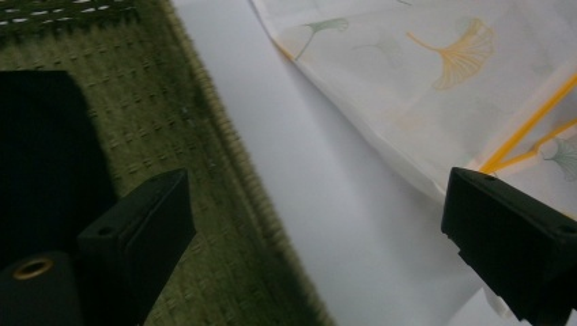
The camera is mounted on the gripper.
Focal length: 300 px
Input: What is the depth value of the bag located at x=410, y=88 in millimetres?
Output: Along the camera's viewing axis, the bag located at x=410, y=88 is 316 millimeters out.
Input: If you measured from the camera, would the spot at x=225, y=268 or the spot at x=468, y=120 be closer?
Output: Of the spot at x=225, y=268 and the spot at x=468, y=120, the camera is closer to the spot at x=225, y=268.
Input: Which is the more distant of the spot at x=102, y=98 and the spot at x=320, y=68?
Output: Between the spot at x=102, y=98 and the spot at x=320, y=68, the greater distance from the camera belongs to the spot at x=320, y=68.
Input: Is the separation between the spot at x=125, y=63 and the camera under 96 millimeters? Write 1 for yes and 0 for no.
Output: 0
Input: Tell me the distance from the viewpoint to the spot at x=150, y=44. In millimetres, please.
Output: The spot at x=150, y=44 has a depth from the camera of 248 millimeters.
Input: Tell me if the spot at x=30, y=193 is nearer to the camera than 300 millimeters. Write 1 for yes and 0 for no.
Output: 1
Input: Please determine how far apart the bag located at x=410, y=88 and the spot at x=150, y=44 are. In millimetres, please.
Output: A string stretched from the bag located at x=410, y=88 to the spot at x=150, y=44 would measure 257 millimeters.
